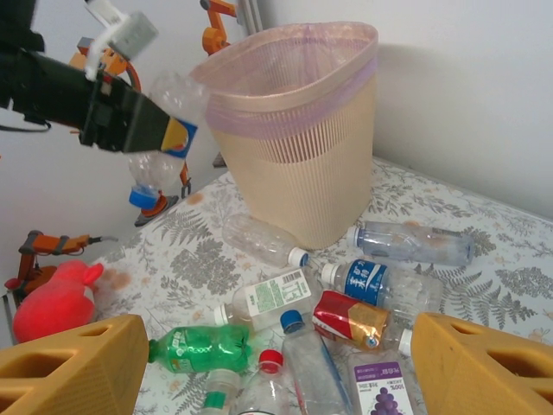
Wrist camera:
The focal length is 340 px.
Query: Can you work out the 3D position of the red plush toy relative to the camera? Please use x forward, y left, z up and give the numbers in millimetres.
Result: (514, 330, -152)
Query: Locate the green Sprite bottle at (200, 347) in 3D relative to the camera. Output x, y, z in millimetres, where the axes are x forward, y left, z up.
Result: (448, 101, -186)
